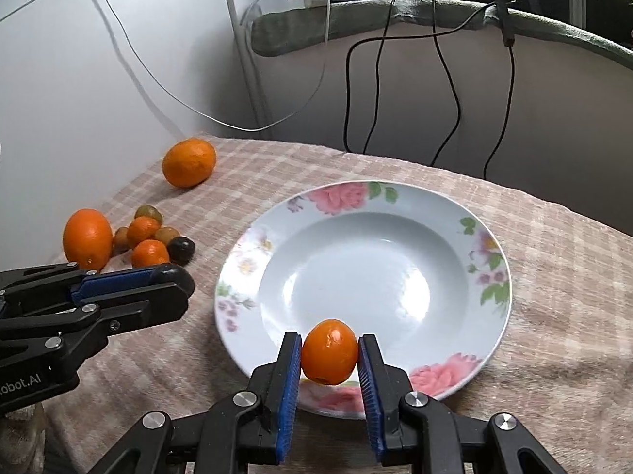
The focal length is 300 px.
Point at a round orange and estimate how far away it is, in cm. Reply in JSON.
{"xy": [190, 161], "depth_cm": 31.7}
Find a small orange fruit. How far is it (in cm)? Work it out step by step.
Pixel: (330, 349)
Edge pixels: (329, 319), (329, 385)
Apparent size = 385 - 319 = 66 px
True size ≈ 2.7 cm
Depth = focal length · true size / apparent size = 300 · 2.7 / 66 = 12.3 cm
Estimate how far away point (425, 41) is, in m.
0.300
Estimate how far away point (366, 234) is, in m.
0.222
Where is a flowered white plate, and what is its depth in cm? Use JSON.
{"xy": [395, 261], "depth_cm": 20.5}
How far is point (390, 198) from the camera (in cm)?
22.4
